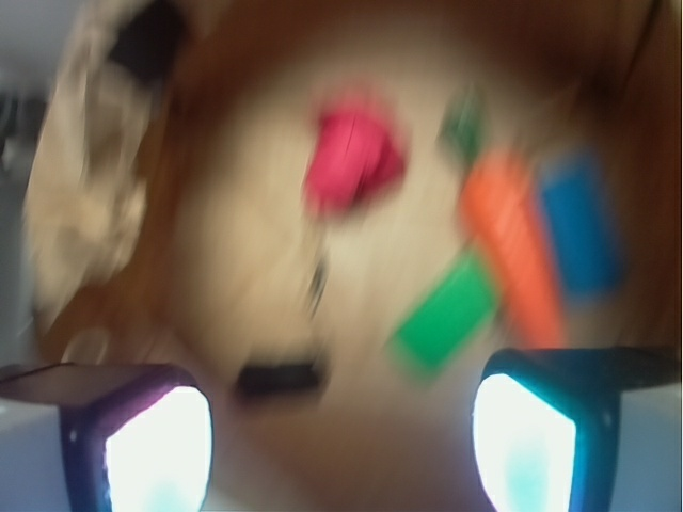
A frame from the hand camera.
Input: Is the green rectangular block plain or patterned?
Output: plain
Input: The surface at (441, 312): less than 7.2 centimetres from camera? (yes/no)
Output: No.
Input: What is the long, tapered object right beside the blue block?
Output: an orange toy carrot
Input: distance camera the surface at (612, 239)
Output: About 15.4 centimetres.
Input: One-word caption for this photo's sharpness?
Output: Blurry
